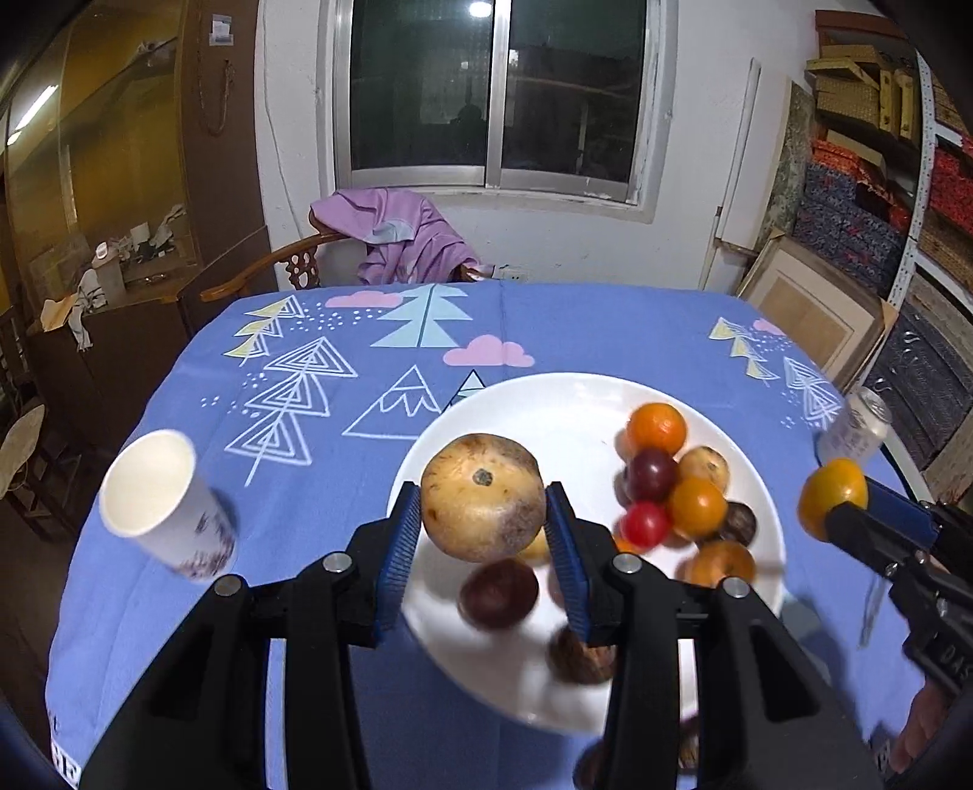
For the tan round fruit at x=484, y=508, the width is 3.8 centimetres.
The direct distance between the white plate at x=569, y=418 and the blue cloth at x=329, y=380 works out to 21.8 centimetres.
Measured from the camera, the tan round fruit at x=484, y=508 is 10.7 centimetres away.
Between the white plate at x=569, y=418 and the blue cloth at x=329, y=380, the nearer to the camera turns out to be the white plate.
